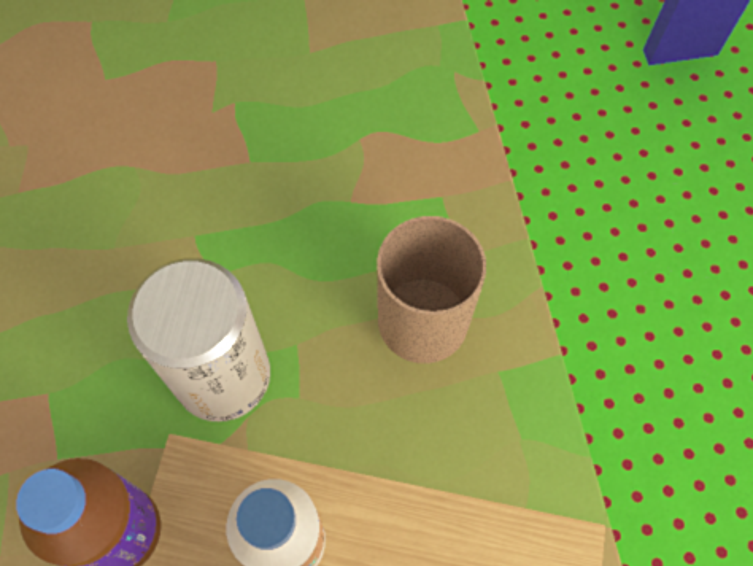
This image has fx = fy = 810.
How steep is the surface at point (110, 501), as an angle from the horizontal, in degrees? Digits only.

57

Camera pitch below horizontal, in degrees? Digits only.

66

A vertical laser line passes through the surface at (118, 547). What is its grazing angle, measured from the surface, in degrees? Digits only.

0

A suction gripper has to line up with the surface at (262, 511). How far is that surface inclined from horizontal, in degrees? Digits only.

0

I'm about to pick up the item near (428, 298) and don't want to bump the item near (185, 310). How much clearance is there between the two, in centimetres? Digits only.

7.9

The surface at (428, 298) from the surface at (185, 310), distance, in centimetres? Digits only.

19.4

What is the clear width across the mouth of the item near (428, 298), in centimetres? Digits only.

6.2

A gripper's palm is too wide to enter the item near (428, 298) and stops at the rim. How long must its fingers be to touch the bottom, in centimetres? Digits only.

8.9

